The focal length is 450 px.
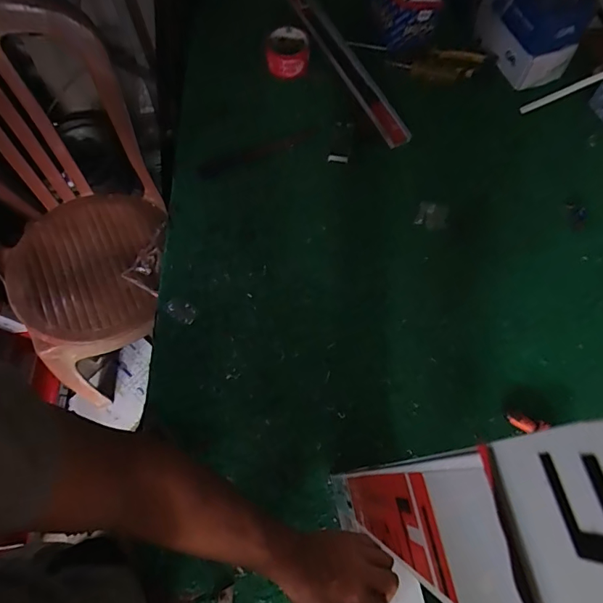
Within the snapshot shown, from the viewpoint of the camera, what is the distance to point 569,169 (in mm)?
800

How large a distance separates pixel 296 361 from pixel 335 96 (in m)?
0.493

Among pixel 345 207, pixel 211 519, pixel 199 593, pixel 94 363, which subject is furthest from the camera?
pixel 94 363

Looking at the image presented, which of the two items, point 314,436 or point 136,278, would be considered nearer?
point 314,436

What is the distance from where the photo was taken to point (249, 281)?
27.99 inches

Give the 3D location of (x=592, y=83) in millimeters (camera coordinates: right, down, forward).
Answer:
(516, -386, 794)

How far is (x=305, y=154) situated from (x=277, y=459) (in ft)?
1.680

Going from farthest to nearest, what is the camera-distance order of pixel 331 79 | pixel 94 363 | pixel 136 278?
1. pixel 94 363
2. pixel 136 278
3. pixel 331 79

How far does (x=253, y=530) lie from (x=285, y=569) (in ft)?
0.236

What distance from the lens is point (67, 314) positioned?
0.952m

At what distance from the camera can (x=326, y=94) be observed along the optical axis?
0.815 meters

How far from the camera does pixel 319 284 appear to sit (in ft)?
2.293

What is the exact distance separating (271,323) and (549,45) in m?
0.690

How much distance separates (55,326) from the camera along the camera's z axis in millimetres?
894

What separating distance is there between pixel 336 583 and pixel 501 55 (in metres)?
0.915

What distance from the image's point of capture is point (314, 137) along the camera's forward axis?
799 mm

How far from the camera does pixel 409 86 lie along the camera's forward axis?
34.02 inches

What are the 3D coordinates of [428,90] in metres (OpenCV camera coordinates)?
(0.243, -0.405, 0.856)

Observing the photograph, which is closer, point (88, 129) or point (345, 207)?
point (345, 207)

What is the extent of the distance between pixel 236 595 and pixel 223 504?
0.741 ft

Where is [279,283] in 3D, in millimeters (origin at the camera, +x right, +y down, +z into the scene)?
(-36, -29, 709)

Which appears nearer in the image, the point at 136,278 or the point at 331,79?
the point at 331,79

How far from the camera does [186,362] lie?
65.3 centimetres
